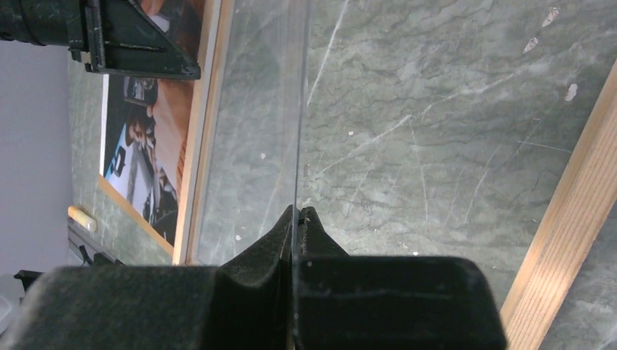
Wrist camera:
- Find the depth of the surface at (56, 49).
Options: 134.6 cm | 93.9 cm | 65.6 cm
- 65.6 cm
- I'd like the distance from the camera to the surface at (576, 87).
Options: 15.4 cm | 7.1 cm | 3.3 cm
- 15.4 cm
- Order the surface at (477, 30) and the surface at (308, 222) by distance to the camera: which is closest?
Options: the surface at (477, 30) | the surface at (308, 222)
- the surface at (308, 222)
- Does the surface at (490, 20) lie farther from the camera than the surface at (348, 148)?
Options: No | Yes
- No
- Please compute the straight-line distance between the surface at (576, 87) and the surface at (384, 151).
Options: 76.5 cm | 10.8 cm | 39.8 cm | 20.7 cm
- 10.8 cm
